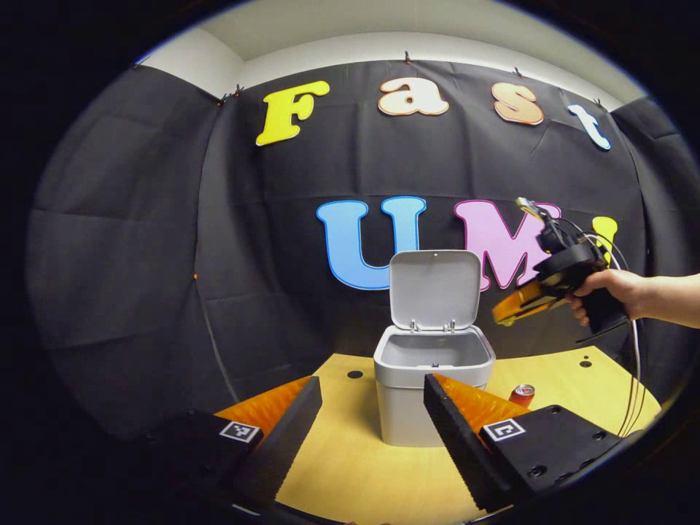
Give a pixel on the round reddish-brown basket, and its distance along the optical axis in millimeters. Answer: no round reddish-brown basket visible
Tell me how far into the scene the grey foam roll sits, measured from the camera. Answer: not in this picture
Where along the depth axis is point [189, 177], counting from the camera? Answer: 637 mm
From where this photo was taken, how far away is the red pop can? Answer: 339 mm
